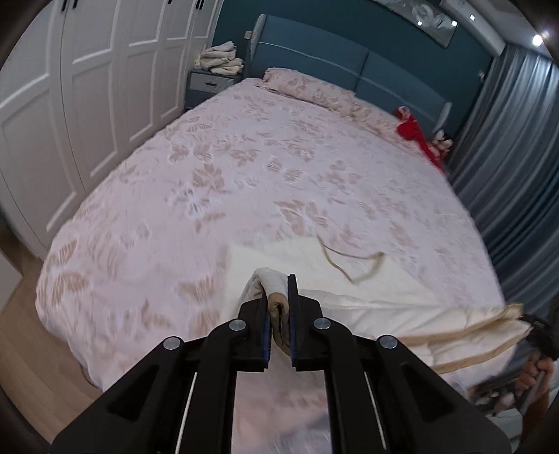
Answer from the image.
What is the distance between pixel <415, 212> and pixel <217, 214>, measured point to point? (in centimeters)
77.8cm

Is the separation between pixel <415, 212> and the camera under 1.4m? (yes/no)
yes

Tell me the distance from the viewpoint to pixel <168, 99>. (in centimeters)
133.5cm

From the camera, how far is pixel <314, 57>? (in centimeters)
134.3cm

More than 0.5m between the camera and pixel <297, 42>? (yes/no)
yes

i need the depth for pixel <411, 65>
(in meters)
1.282m

